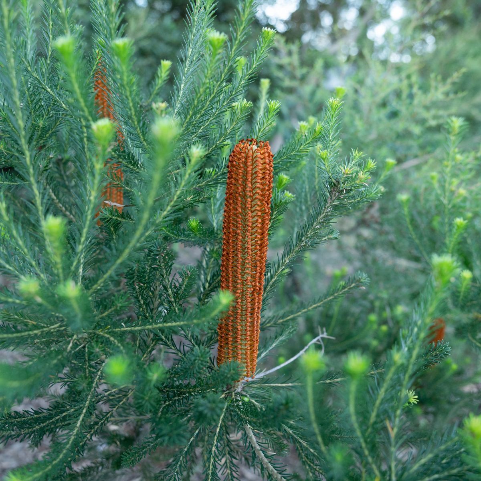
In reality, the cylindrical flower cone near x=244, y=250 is 3.0 centimetres wide.
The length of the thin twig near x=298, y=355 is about 7.8 centimetres.
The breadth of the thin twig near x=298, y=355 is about 0.3 centimetres.
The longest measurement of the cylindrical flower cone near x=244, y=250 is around 16.5 centimetres.
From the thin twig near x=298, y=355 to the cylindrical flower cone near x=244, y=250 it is 10.5 centimetres.
